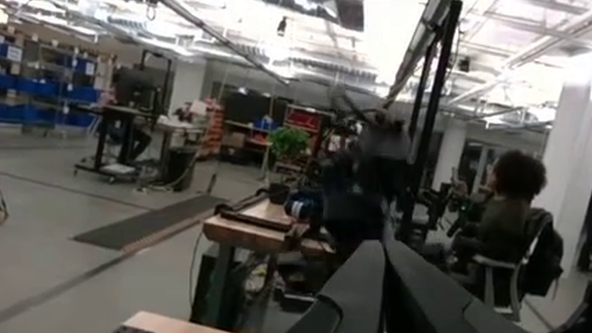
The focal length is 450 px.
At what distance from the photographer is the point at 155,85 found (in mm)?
5953

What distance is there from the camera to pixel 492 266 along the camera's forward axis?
2.630 meters

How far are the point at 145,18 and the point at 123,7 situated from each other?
0.303m

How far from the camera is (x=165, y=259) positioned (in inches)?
144.16

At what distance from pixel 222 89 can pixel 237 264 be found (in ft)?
13.555

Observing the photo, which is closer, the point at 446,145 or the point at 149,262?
the point at 149,262

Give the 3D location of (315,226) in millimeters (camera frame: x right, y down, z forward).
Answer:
(87, 252, 1890)

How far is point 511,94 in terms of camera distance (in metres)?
5.052

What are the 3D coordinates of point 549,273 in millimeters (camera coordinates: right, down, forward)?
(1636, 692, 2709)

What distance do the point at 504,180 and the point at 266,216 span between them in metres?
1.581

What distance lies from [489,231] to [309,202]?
1.520 m

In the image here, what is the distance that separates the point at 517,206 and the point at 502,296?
22.76 inches

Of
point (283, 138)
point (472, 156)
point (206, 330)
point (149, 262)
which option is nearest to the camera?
point (206, 330)

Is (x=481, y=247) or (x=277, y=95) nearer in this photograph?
(x=481, y=247)

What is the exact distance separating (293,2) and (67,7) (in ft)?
9.232

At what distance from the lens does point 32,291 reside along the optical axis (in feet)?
9.206

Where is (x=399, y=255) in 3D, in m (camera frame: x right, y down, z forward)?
(0.022, 0.019, 0.093)

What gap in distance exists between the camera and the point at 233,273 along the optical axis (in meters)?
2.048

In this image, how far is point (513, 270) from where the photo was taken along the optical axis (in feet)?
8.609

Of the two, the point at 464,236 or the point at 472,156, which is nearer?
the point at 464,236

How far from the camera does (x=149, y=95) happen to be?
5.950 meters

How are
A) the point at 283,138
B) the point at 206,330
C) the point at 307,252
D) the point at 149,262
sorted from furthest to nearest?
the point at 149,262, the point at 283,138, the point at 307,252, the point at 206,330

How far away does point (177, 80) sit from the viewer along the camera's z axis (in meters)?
6.050
